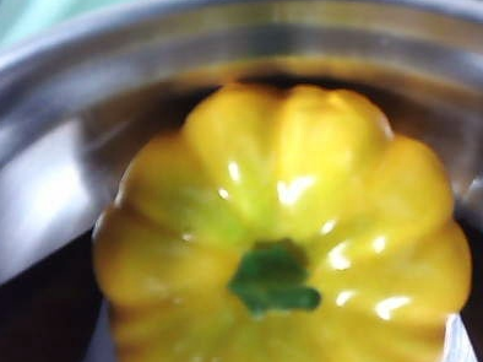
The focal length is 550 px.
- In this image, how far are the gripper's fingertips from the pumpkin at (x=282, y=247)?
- 1.3 centimeters.
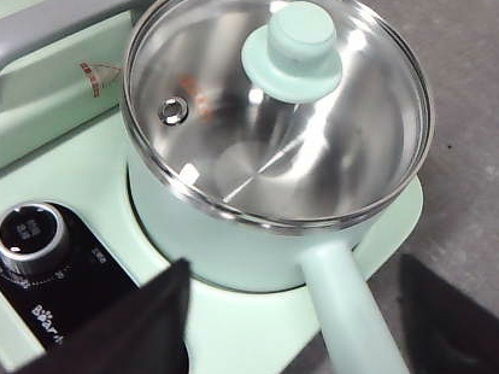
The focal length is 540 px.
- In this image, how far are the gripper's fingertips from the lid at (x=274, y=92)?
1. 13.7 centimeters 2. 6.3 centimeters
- 1.
